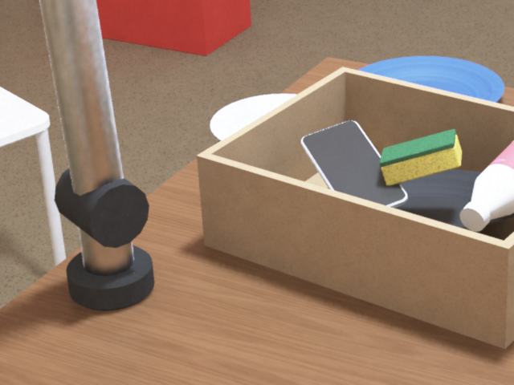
<question>Distance from camera to the sponge at pixel (x=421, y=157): does it exceed 1.1m?</question>
<answer>Yes</answer>
<question>What's the distance from my viewpoint to the phone at pixel (x=351, y=164)? (Unit: m) Leave out the unit.</question>
<answer>1.6</answer>
<question>Guess how far the surface at (x=369, y=149) is from the lens. (Unit: m) Leave out the unit.</question>
<answer>1.6</answer>
<question>What distance is the surface at (x=320, y=101) from the camera at? (Unit: m) Leave out the unit.</question>
<answer>1.7</answer>
<question>need distance the phone at pixel (x=351, y=164) to the sponge at pixel (x=421, y=157)
(Unit: m) Leave out the unit.</question>
<answer>0.1</answer>
<question>I need the actual distance from the surface at (x=333, y=114) to the surface at (x=398, y=140), not the on-screen one. (Unit: m) Leave out the unit.</question>
<answer>0.1</answer>
